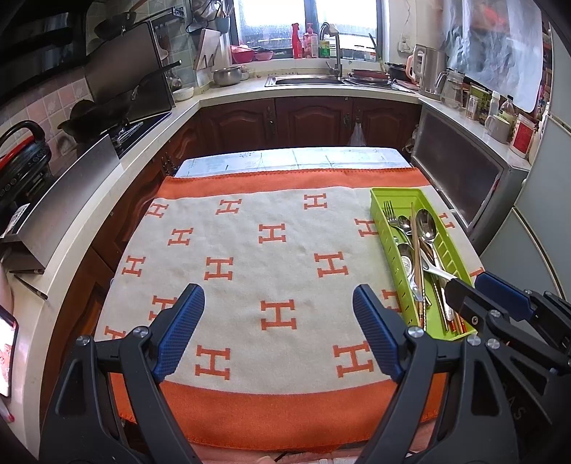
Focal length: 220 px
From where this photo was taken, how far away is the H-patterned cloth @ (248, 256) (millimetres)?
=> 351 millimetres
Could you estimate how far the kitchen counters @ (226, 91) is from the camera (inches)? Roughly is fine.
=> 35 inches
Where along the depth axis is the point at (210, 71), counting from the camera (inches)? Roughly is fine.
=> 39 inches
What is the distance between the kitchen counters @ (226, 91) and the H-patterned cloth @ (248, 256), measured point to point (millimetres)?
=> 917 millimetres
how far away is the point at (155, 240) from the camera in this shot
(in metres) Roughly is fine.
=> 0.38 metres
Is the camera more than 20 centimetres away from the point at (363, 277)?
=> yes
